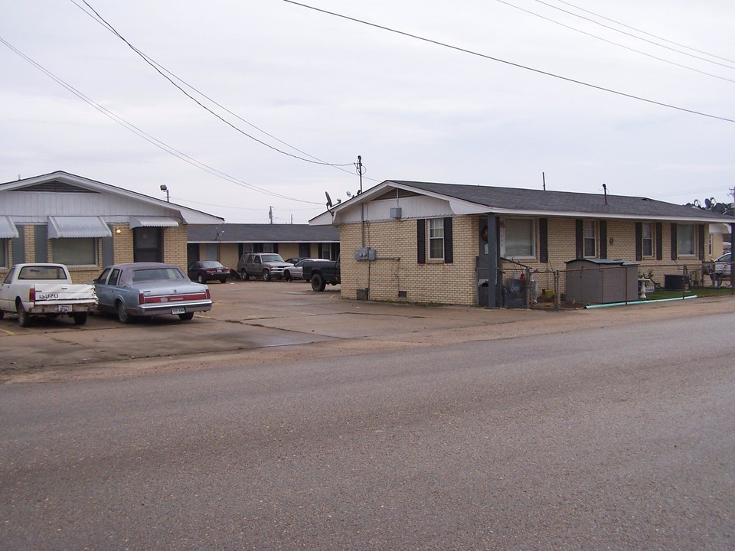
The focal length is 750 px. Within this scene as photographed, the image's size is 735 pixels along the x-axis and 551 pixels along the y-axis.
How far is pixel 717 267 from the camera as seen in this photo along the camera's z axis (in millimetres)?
34938

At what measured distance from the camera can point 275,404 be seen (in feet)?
27.9

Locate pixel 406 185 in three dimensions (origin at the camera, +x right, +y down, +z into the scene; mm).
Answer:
(1251, -2911, 24422)

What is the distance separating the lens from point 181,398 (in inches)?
356

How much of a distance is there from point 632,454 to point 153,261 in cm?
2102

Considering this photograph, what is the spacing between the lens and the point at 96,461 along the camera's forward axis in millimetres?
6340

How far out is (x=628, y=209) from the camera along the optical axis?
90.2ft

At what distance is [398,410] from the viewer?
803 centimetres

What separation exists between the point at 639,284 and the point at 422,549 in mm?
23173

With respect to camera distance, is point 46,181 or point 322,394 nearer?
point 322,394

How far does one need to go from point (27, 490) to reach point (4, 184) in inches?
735

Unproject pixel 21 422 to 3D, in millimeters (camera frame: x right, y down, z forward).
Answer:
(-3616, 1534, 7895)

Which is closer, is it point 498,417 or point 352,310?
point 498,417

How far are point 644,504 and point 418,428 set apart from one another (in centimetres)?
252

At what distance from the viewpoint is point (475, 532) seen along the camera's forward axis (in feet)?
15.4

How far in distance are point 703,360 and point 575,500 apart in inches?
269

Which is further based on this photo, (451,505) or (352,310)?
(352,310)

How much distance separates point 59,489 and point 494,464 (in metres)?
3.34

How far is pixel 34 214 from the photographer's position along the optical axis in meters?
22.6

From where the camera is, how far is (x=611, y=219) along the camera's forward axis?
86.8 ft

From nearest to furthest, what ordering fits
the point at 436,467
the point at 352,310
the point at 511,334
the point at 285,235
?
the point at 436,467 → the point at 511,334 → the point at 352,310 → the point at 285,235

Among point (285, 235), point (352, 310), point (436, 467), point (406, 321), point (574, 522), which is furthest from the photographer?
point (285, 235)

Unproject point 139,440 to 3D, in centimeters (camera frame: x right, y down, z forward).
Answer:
(-211, 153, 699)
